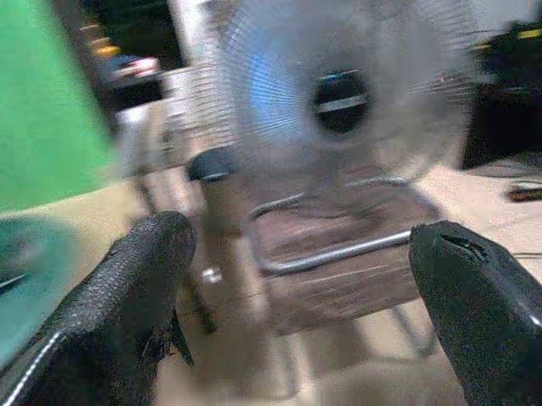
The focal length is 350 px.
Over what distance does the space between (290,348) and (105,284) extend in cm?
91.3

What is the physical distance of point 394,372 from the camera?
0.812m

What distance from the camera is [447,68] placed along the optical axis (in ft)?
1.689

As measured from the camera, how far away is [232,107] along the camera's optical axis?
50.8 cm

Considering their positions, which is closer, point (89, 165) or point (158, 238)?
point (158, 238)

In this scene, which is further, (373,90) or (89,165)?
(373,90)

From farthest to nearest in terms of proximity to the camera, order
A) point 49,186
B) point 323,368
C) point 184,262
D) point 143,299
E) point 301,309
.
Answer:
1. point 323,368
2. point 301,309
3. point 49,186
4. point 184,262
5. point 143,299

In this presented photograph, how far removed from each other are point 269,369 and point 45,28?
32.34 inches

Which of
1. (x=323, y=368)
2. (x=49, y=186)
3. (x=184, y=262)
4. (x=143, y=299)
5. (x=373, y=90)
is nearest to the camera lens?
(x=143, y=299)

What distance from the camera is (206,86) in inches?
19.83

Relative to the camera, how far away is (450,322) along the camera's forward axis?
0.081 meters

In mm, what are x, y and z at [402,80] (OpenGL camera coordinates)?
(190, 180, -507)

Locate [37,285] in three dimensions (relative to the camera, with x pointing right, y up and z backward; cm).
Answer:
(-15.7, -5.6, -22.7)

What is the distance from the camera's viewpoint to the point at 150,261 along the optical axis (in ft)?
0.237

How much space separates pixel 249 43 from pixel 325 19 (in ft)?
0.356

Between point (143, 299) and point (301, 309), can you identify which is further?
point (301, 309)

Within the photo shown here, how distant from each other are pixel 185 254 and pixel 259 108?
1.421ft

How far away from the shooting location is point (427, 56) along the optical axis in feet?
1.645

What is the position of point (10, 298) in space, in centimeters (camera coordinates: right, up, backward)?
(-17.6, -6.4, -22.8)

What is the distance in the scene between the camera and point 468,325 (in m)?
0.074

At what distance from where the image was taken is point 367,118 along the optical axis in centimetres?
51.6

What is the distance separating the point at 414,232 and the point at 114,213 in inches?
11.97

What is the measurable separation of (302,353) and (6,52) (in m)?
0.837
